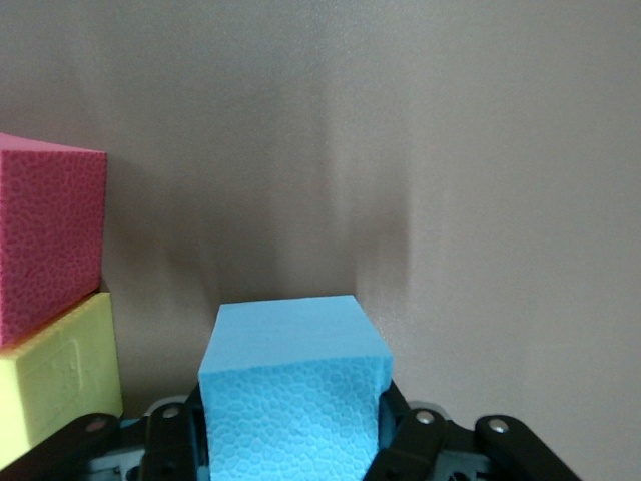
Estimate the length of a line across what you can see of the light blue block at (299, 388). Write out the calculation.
Actual size ≈ 5.9 cm
Edges: (200, 388), (387, 388)
Size in the image = 387 - 200 = 187 px
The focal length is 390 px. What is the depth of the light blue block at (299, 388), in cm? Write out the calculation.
Distance = focal length × actual size / size in the image = 390 × 5.9 / 187 = 12.3 cm
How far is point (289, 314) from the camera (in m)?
0.16
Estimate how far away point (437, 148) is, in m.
0.17
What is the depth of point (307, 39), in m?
0.16
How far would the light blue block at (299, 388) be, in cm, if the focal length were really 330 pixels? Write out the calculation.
Distance = focal length × actual size / size in the image = 330 × 5.9 / 187 = 10.4 cm
